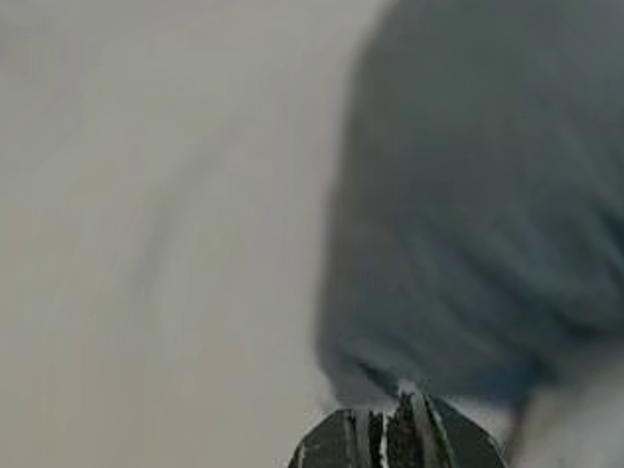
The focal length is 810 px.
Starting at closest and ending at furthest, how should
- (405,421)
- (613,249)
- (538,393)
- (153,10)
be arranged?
(405,421) < (613,249) < (538,393) < (153,10)

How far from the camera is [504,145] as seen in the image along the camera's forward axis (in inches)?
16.37

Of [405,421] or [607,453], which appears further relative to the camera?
[607,453]

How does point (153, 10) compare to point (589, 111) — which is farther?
point (153, 10)

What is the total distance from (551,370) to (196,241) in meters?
0.254

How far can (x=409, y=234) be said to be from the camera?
43.7 centimetres

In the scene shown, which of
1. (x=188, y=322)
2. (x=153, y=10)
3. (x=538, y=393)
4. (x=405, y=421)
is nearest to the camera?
(x=405, y=421)

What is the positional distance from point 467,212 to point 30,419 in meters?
0.275

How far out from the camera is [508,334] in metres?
0.415

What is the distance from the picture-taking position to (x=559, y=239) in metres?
0.383

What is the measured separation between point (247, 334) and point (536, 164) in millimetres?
208

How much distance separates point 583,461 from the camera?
389 mm

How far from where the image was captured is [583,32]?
1.415 ft

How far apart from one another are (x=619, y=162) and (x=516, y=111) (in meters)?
0.069

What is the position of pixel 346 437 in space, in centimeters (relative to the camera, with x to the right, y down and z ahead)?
(0.4, 2.5, 9.5)

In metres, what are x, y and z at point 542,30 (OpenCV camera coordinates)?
(0.123, -0.108, 0.449)

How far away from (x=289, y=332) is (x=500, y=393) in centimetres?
13.6

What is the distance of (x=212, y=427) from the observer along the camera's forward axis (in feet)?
1.519

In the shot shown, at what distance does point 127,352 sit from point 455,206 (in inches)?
8.66

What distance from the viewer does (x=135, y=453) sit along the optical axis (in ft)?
1.480

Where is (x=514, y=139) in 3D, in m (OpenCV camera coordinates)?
(0.101, -0.046, 0.413)

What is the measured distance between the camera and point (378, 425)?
99 mm

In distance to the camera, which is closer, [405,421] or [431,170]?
[405,421]
